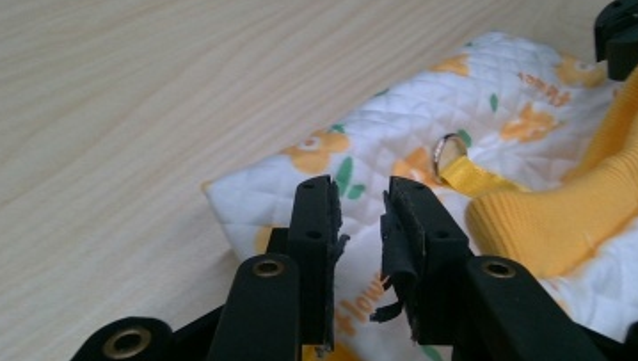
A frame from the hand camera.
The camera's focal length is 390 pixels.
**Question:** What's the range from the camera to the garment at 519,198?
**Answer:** That's 9.3 cm.

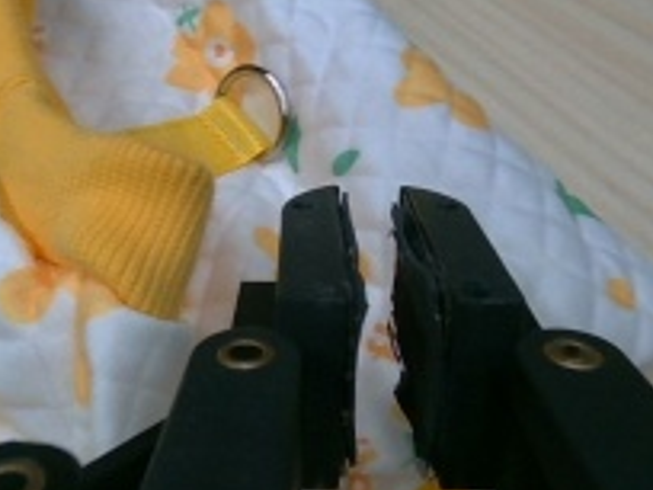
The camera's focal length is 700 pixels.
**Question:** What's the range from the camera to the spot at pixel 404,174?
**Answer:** That's 13.8 cm.

